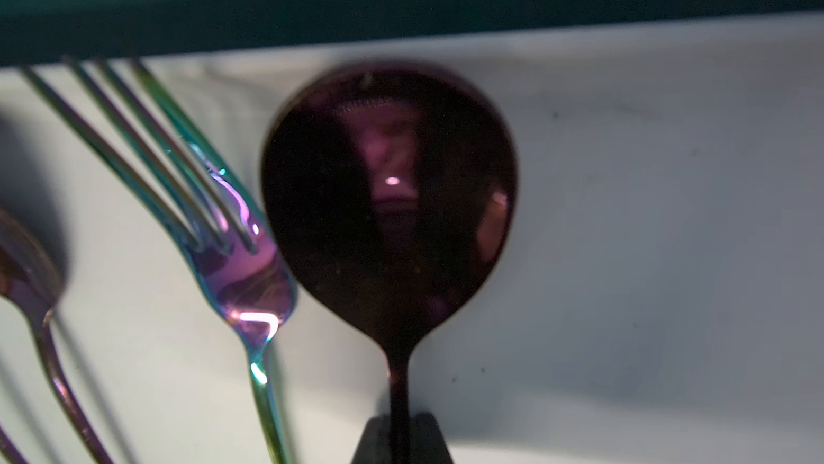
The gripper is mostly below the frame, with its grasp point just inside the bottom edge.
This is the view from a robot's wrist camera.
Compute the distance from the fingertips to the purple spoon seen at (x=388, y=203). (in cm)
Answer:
6.5
